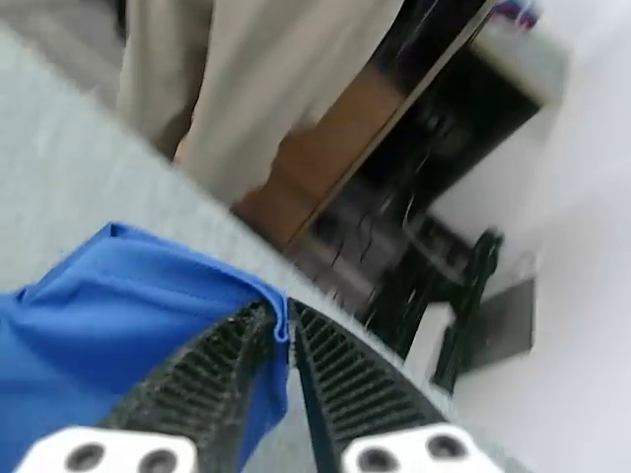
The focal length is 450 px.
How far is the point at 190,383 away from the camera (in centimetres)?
9.2

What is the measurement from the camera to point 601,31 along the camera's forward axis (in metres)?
1.235

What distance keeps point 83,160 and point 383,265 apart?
1.166 m

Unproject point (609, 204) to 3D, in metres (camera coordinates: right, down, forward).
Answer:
(0.717, -0.063, 1.076)

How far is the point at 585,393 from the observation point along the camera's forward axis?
761 millimetres

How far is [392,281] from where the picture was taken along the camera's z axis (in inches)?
52.79

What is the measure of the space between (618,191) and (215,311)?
121.7cm

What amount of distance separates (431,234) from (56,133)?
132.7cm

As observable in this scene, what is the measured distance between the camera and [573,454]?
0.681 metres

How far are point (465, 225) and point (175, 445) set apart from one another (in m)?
1.563

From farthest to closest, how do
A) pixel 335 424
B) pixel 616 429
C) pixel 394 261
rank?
pixel 394 261 → pixel 616 429 → pixel 335 424

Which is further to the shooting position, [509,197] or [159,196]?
[509,197]

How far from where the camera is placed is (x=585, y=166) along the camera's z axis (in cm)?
120.3

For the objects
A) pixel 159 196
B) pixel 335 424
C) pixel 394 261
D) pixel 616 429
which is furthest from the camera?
pixel 394 261

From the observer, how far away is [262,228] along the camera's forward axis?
4.117 feet

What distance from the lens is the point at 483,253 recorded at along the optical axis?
54.29 inches

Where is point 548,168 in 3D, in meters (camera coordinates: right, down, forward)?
(0.692, -0.182, 1.306)

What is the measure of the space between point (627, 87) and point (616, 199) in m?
0.318

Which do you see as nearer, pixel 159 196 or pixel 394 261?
pixel 159 196

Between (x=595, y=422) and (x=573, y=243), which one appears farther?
(x=573, y=243)

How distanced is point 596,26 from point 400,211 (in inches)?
30.08

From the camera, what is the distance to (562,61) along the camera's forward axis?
1274mm

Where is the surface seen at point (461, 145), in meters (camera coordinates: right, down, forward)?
(0.448, -0.253, 1.326)
